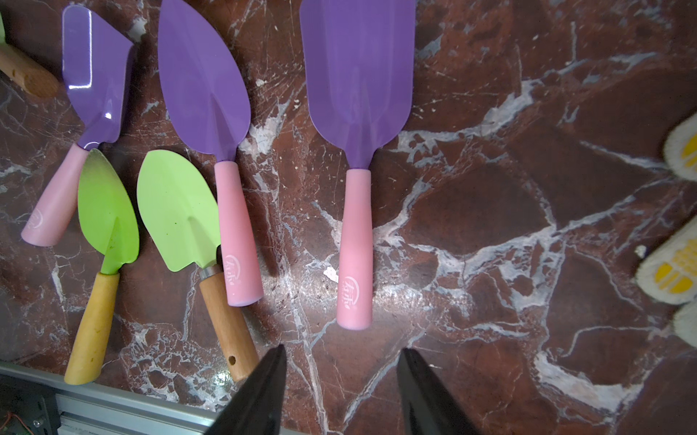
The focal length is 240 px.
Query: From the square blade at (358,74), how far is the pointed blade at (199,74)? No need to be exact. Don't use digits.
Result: twelve centimetres
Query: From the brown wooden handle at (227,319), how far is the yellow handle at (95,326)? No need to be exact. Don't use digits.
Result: fifteen centimetres
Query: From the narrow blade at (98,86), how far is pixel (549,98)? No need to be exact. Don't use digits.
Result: thirty-four centimetres
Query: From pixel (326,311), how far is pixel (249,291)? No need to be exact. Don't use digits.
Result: seven centimetres
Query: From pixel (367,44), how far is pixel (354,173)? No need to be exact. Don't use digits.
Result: seven centimetres
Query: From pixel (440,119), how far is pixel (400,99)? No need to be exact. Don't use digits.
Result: three centimetres
